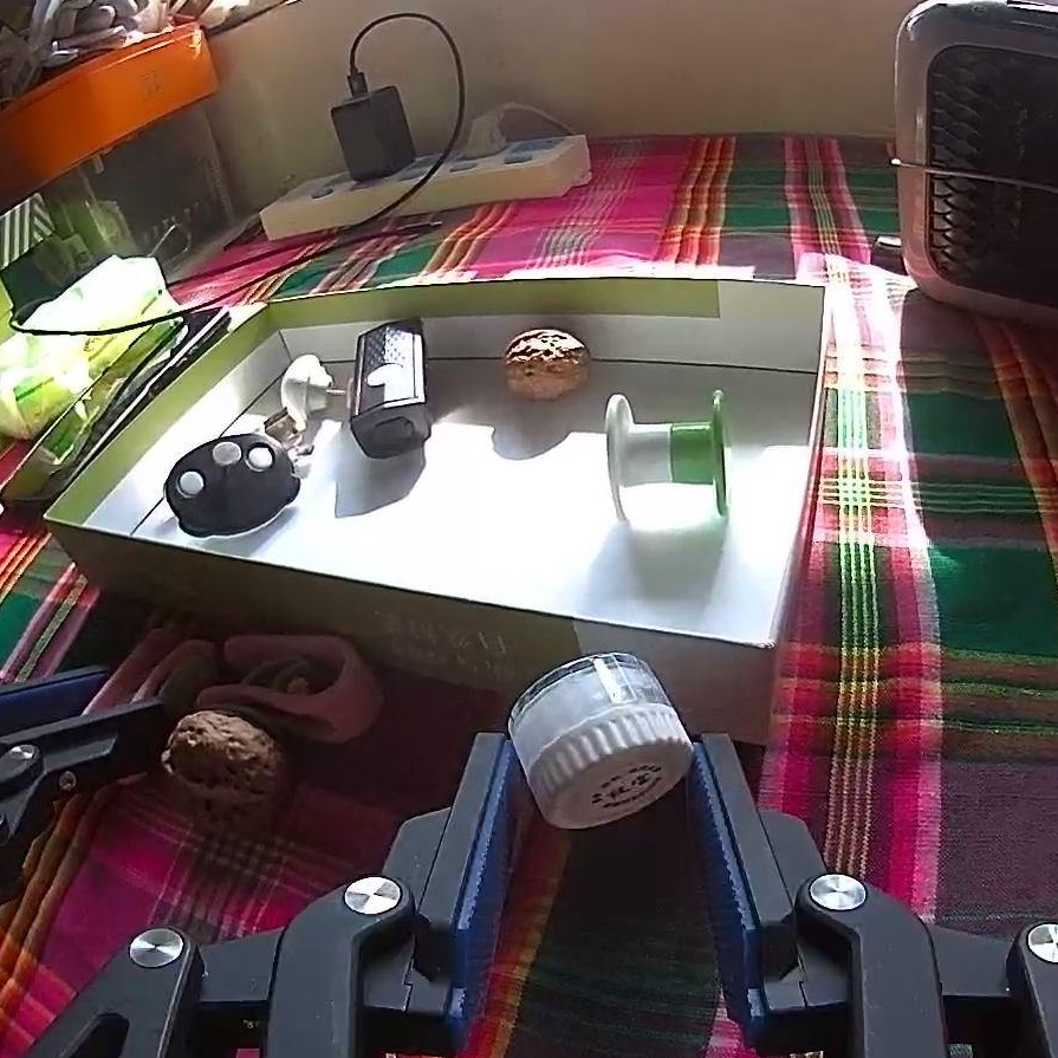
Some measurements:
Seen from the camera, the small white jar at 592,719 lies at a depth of 11.1 cm.
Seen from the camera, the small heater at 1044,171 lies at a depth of 19.6 cm.
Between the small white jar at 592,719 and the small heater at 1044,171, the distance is 24.8 cm.
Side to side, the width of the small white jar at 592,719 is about 2.6 cm.
